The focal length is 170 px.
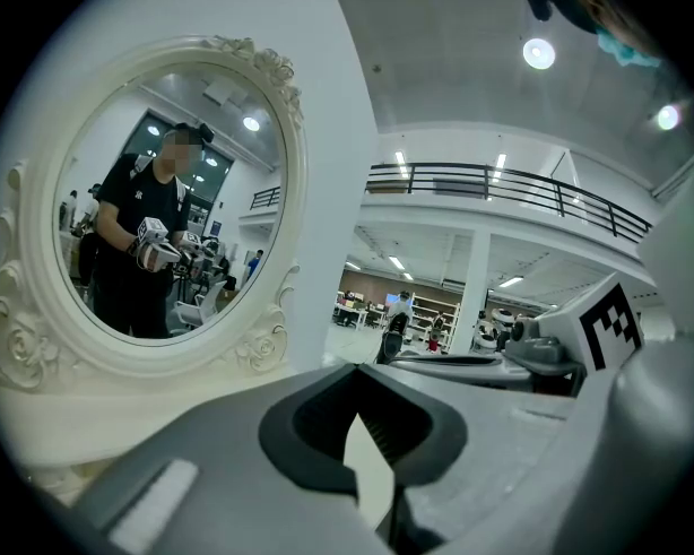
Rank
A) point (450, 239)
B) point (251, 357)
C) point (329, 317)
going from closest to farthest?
point (251, 357) → point (329, 317) → point (450, 239)

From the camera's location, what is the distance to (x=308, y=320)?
24.32 inches

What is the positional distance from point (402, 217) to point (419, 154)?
5.805ft

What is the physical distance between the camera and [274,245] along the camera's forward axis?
402 mm

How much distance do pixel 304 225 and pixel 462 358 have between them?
1.560 ft

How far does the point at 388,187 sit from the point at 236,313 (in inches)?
124.47

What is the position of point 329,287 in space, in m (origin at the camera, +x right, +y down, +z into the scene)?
(-0.073, 0.043, 0.709)

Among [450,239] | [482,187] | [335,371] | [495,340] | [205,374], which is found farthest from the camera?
[450,239]

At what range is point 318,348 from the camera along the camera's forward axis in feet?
2.365

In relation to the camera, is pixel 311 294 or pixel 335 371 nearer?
pixel 335 371

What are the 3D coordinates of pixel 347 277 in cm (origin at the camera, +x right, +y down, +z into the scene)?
(1.6, 0.0, 517.8)

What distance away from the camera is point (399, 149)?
121.50 inches

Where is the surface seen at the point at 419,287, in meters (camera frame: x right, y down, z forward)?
(2.151, 0.298, 4.798)

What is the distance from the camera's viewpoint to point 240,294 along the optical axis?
36.3 centimetres

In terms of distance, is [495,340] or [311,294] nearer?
[311,294]

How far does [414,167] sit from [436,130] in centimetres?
140.4

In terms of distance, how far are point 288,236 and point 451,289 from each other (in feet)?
16.644

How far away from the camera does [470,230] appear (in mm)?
1988

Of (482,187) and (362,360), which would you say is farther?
(362,360)

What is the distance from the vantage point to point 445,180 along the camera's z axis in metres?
2.415

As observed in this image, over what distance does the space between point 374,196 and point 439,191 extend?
1077 mm

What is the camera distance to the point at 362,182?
768mm

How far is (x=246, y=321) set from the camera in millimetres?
344
